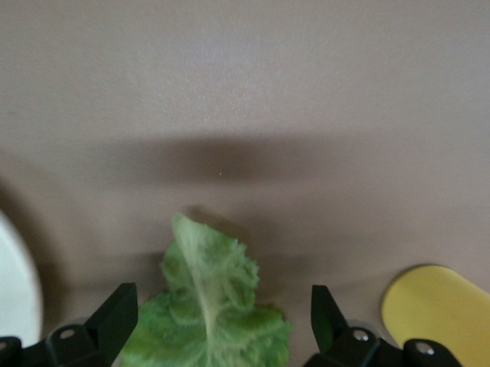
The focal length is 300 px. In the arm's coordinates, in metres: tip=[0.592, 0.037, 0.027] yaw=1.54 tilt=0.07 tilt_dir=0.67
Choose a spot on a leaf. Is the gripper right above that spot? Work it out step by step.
Leaf: pixel (207, 313)
Going straight down, the gripper lands at: (227, 277)
Gap right in the picture ≈ -0.012 m
Gap up in the picture ≈ -0.023 m
Picture right, in the arm's axes = (cos(yaw), sin(yaw)) = (cos(1.54), sin(1.54)) = (0.031, 1.000)
Picture up, in the arm's axes = (-sin(yaw), cos(yaw)) = (-1.000, 0.031)
Move = gap right * picture right + gap up * picture up = -0.012 * (0.031, 1.000) + (-0.023) * (-1.000, 0.031) = (0.023, -0.013) m
Target = tip + move = (0.592, 0.037) + (0.023, -0.013) = (0.615, 0.024) m
Length of the move = sqrt(0.023^2 + (-0.013)^2) = 0.026 m
Lined up (within 0.02 m)? 0.026 >= 0.02, so no
